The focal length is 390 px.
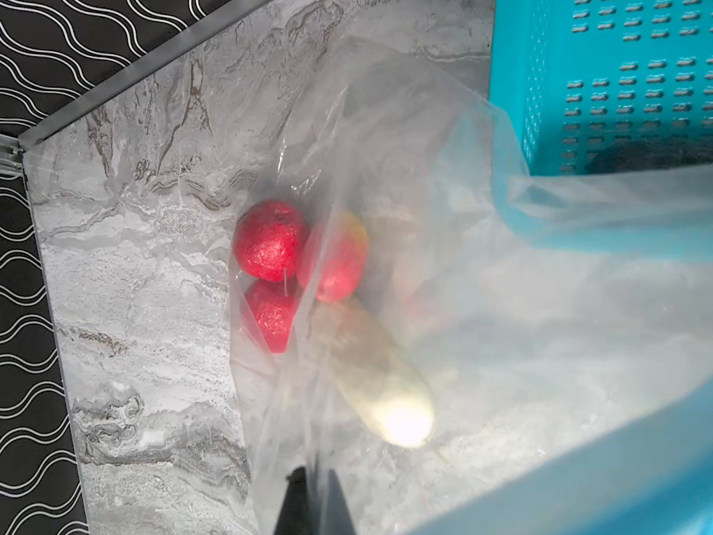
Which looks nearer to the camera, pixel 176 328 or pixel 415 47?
pixel 415 47

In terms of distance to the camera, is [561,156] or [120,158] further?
[120,158]

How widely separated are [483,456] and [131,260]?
0.373 m

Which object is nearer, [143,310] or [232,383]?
[232,383]

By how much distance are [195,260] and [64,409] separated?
0.301 meters

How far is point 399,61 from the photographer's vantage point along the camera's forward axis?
322mm

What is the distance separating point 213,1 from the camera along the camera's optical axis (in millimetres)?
386

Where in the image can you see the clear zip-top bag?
(524, 317)

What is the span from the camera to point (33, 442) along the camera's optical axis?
16.75 inches

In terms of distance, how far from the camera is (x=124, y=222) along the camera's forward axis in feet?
1.295

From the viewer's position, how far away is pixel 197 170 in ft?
1.219

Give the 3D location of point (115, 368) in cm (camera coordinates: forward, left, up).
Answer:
(39.6, 26.2, -10.2)

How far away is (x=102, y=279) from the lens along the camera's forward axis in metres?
0.402

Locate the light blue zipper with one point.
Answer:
[555,517]

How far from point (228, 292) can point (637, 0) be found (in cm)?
37.1

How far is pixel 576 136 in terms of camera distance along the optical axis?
0.289 m

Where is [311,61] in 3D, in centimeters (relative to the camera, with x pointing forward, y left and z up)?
(34.2, 4.1, 16.9)

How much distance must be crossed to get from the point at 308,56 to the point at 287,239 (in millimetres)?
157

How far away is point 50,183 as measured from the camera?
0.423 metres
